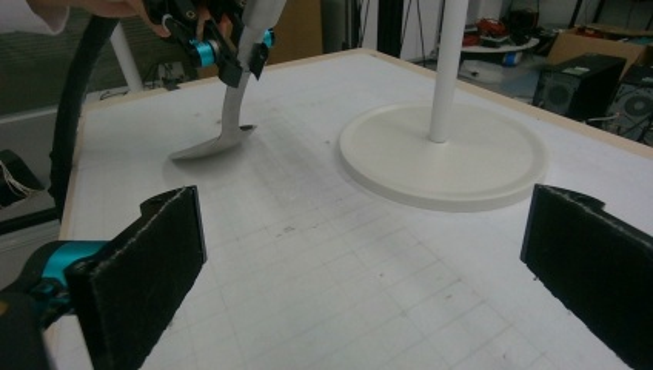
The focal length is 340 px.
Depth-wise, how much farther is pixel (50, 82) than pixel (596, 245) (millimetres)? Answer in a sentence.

Taking pixel (596, 245) as the reference, pixel (50, 82) is farther away by 2274 mm.

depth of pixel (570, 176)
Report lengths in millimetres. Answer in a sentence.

From the viewpoint of this photo, pixel (570, 176) is 309 mm away.

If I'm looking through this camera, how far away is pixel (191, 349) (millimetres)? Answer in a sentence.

From the look of it, pixel (191, 349) is 193 mm from the camera.

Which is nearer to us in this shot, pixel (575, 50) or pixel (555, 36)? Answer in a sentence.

Between pixel (555, 36) and pixel (575, 50), the nearer to the camera turns out to be pixel (575, 50).

